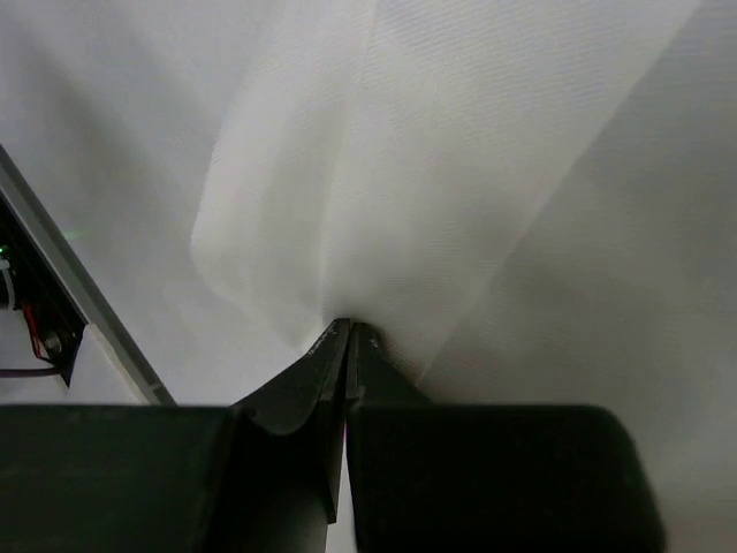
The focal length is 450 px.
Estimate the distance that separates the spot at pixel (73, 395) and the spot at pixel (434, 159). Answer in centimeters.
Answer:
41.0
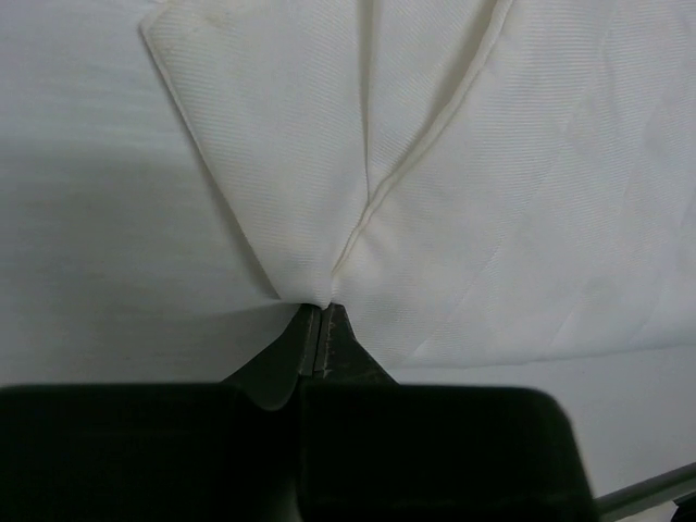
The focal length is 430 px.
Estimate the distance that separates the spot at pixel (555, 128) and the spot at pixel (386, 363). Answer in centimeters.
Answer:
11.3
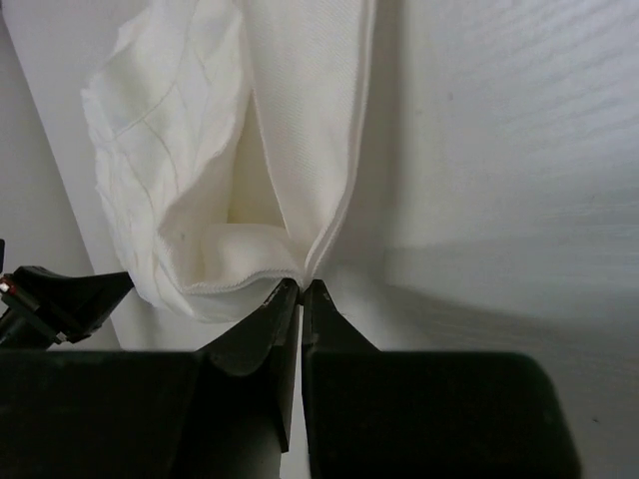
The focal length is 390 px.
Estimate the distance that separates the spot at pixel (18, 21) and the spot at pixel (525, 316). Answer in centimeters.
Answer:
85.4
